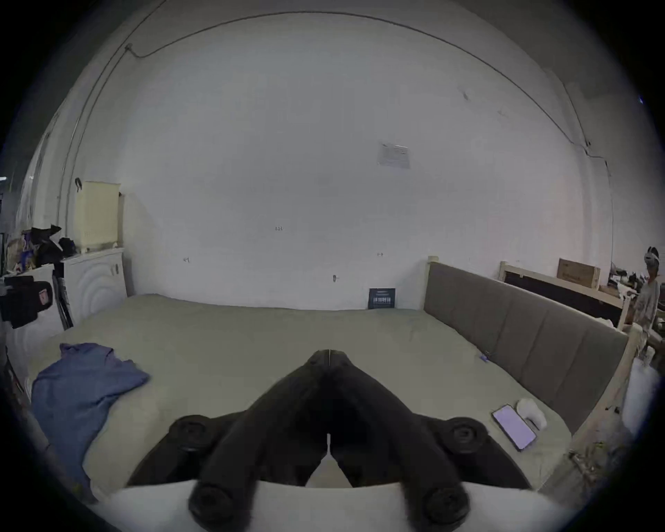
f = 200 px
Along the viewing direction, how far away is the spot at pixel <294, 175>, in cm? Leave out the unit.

104.2

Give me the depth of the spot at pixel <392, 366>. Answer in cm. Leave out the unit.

60.0

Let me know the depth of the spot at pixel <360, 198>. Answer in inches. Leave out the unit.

43.2

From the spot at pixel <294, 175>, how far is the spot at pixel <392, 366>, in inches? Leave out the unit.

41.8

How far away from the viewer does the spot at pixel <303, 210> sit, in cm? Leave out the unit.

107.9

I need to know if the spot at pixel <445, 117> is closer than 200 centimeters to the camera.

yep

